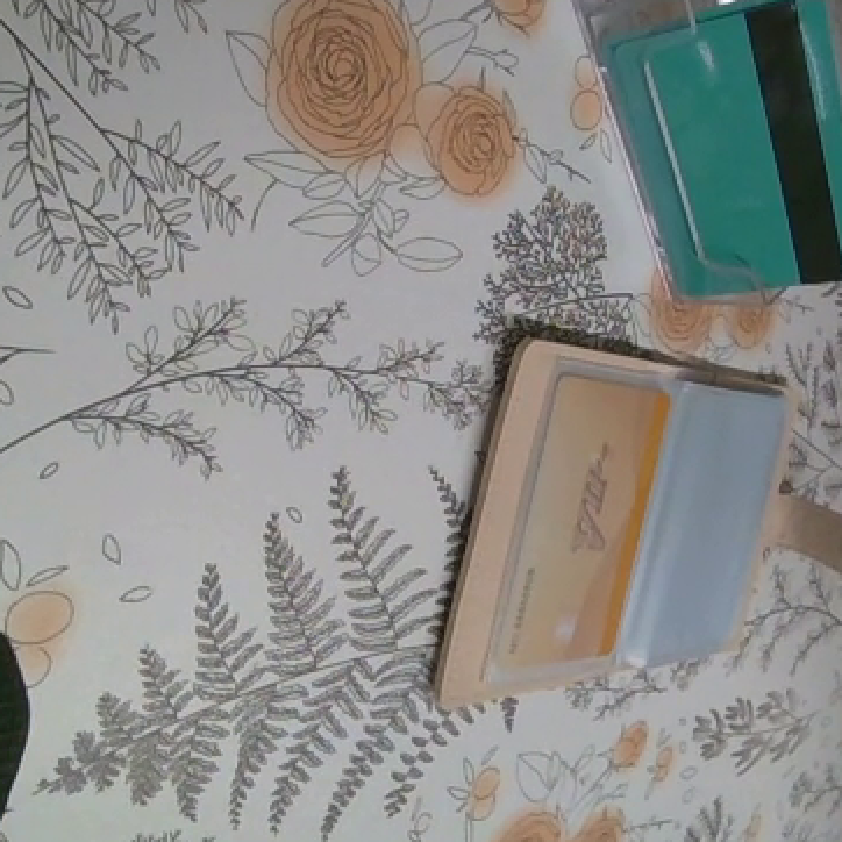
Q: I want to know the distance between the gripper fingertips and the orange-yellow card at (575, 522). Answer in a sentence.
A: From the fingertips, the distance to the orange-yellow card at (575, 522) comes to 6.9 inches.
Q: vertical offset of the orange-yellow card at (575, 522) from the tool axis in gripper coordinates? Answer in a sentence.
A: The up/down offset of the orange-yellow card at (575, 522) from the tool axis, in the gripper's frame, is 3.6 inches down.
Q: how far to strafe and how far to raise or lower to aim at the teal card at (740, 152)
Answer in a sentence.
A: The lateral and vertical move bringing the gripper in line with the teal card at (740, 152) is 3.1 inches right and 0.4 inches up.
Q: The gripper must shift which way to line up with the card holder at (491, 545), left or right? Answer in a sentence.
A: From the hand's current position, the card holder is to the right.
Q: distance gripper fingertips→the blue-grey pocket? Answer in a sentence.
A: The straight-line distance between the gripper tips and the blue-grey pocket is 9.4 inches.
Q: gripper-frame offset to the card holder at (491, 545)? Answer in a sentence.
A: Measured from the fingertips in the gripper's own frame, the card holder at (491, 545) lies 0.4 inches right, 3.4 inches down and 5.1 inches forward.
